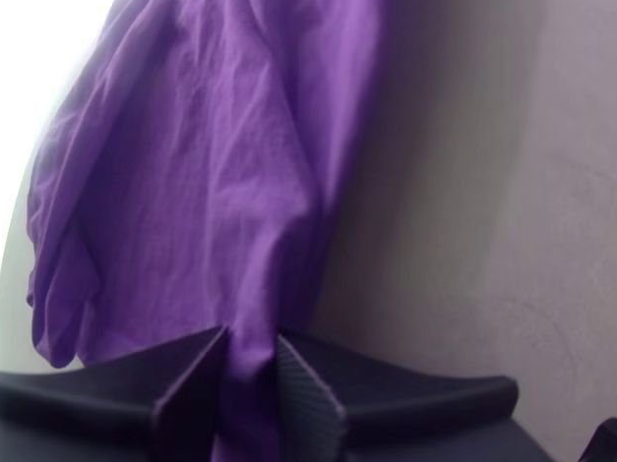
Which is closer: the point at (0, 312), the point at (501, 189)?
The point at (501, 189)

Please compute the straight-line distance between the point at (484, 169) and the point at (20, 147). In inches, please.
Approximately 24.8in

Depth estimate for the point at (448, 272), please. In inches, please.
Approximately 4.4in

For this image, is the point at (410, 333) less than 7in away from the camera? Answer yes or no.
Yes

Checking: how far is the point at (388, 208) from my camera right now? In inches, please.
Approximately 4.9in

